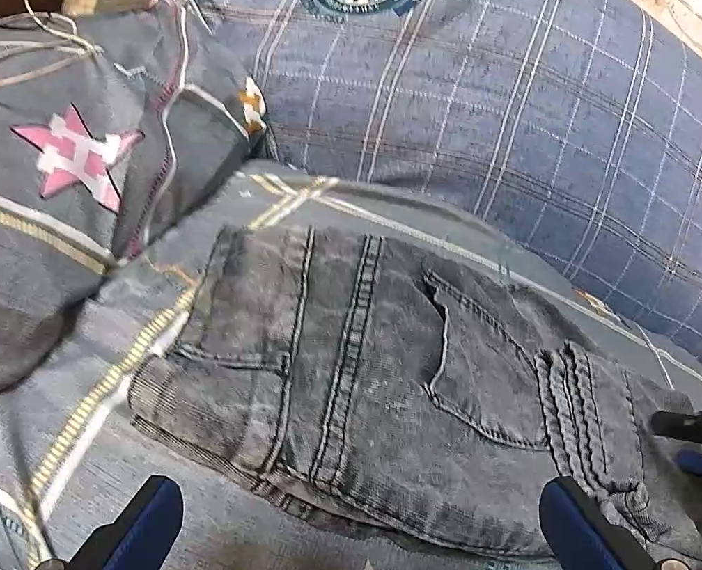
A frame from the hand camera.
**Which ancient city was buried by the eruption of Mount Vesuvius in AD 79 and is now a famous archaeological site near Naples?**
The city was Pompeii.

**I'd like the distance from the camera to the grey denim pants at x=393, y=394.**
Approx. 19.4 centimetres.

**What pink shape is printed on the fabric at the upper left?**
A star

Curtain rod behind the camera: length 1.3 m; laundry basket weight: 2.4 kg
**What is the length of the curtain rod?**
1.3 m

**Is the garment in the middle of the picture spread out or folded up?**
Folded up

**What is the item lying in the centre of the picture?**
It is a pair of grey denim pants.

